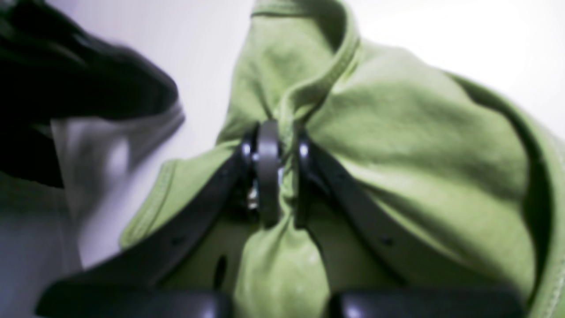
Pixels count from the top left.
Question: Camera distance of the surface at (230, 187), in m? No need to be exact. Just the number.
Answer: 0.08

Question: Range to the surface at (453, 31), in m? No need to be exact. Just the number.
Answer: 0.11

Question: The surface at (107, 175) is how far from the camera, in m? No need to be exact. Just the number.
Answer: 0.17

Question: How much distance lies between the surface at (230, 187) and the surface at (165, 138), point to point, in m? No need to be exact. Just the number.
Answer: 0.10

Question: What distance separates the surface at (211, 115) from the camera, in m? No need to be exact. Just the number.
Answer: 0.15

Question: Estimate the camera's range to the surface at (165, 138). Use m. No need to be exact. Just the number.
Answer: 0.16

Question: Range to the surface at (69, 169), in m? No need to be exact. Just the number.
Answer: 0.19

